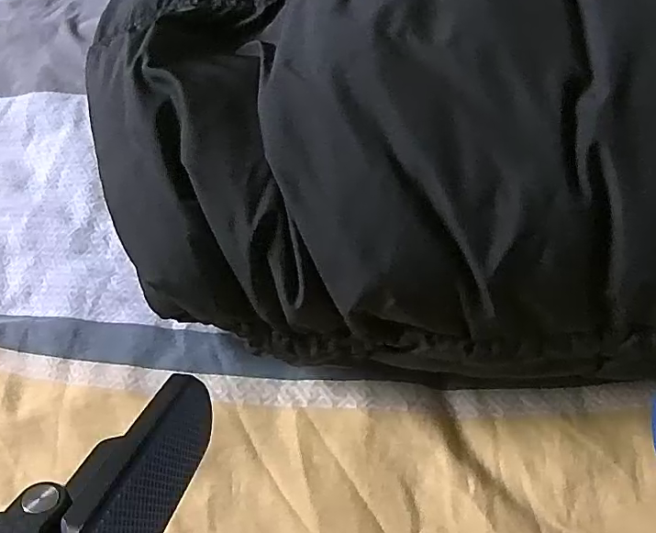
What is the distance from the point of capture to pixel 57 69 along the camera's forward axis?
40.3cm

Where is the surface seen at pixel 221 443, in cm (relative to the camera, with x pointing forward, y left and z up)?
(25.7, 5.2, -8.4)

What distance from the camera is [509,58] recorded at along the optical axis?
0.563 ft

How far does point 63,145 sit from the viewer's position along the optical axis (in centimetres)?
35.9

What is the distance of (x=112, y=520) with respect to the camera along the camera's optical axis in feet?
0.25

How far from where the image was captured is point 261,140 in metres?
0.20

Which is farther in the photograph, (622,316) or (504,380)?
(504,380)

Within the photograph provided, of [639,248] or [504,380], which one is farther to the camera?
[504,380]

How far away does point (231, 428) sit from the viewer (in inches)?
10.24

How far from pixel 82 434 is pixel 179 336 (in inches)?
2.94

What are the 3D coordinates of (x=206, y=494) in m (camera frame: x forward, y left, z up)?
(0.246, 0.060, -0.106)

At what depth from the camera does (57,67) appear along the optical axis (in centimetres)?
40.5

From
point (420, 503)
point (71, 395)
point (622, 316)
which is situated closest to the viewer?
point (622, 316)

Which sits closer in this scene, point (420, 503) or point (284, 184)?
point (284, 184)

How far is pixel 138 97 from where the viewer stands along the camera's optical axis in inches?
8.05

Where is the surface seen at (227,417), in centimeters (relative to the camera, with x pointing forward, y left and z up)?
(26.3, 5.0, -7.3)

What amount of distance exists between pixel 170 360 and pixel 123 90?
0.438ft

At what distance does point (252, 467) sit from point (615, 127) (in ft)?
0.69

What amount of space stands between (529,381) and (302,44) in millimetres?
177

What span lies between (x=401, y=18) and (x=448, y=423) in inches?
6.90

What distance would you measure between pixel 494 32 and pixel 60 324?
26.5cm

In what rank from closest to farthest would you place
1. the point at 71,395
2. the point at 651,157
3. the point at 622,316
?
the point at 651,157, the point at 622,316, the point at 71,395

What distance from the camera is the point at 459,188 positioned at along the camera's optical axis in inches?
6.86
